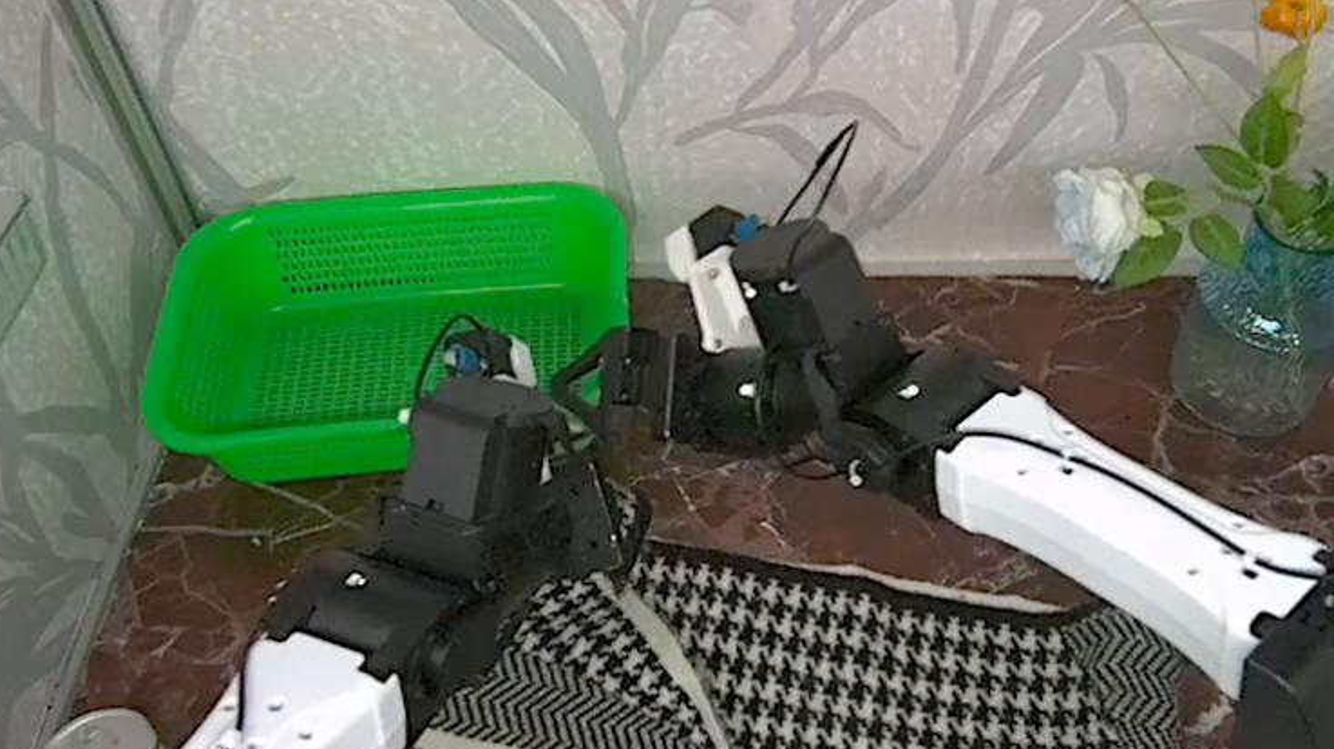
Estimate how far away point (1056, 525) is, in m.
0.62
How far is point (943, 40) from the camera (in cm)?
109.6
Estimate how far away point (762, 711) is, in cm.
94.5
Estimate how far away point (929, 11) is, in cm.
107.2
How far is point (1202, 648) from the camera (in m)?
0.57
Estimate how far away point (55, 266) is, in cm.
103.7
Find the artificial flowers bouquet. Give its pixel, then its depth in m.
(1280, 163), 0.941 m
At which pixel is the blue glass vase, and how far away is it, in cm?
(1260, 337), 103.5 cm
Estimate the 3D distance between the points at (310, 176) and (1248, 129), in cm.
79.5
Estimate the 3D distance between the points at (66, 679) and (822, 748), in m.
0.59
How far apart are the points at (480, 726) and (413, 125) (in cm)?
52.3
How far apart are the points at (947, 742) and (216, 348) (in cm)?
69.0
